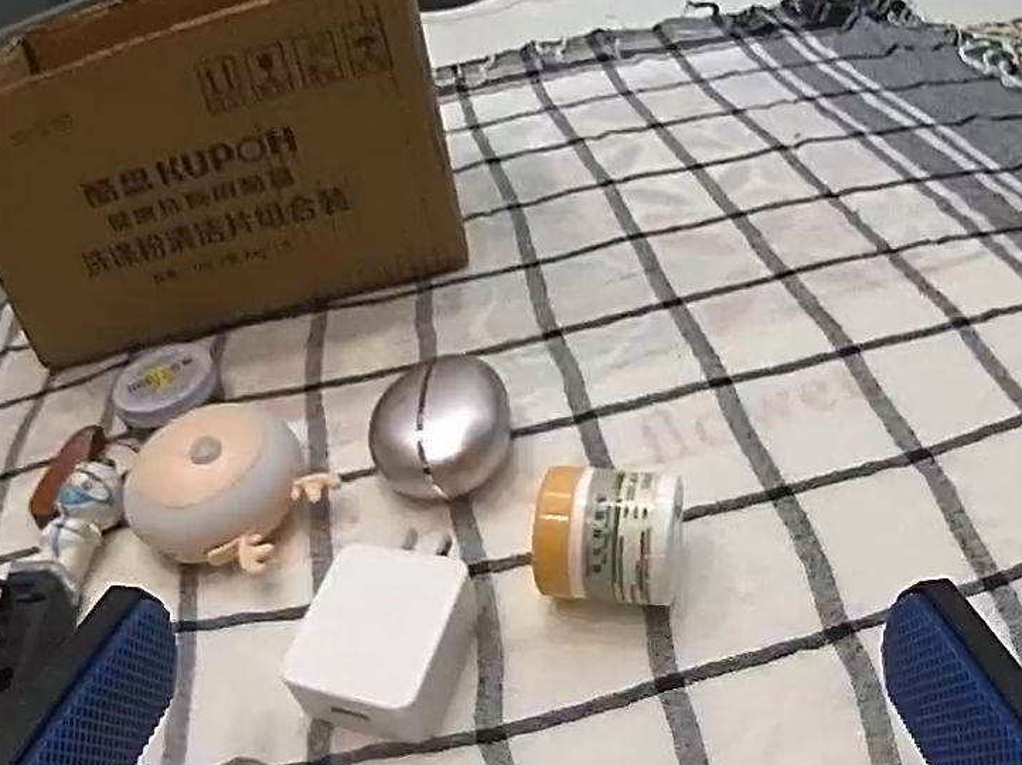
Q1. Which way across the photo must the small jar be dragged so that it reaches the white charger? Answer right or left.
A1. left

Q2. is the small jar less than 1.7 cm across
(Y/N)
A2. N

